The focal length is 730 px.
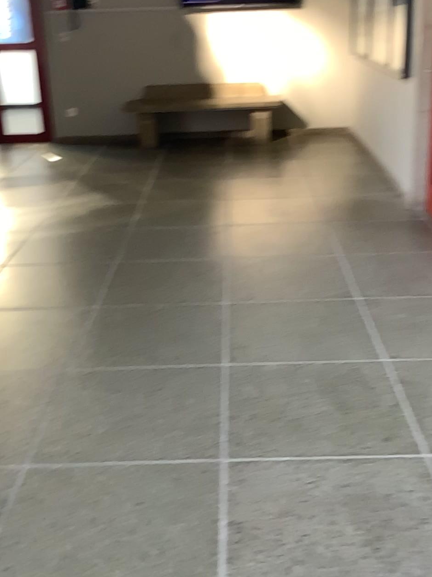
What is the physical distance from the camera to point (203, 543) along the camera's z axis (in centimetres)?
219

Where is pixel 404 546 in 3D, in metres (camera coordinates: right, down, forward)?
(0.53, 0.73, 2.14)

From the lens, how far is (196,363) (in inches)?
126

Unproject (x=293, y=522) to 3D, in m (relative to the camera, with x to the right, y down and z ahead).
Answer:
(0.23, 0.70, 2.25)

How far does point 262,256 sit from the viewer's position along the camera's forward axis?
14.4 ft

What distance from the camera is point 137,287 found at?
4.02m

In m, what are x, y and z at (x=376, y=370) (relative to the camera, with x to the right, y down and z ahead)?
(0.67, 0.34, 3.08)

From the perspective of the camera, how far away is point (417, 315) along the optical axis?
3573 millimetres

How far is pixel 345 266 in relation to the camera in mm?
4200

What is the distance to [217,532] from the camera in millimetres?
2227

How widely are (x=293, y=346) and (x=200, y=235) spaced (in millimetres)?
1638

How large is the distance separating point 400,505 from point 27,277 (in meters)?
2.64

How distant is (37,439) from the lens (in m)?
2.71

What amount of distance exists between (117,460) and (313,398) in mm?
808

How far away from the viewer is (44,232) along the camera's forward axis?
4.96m
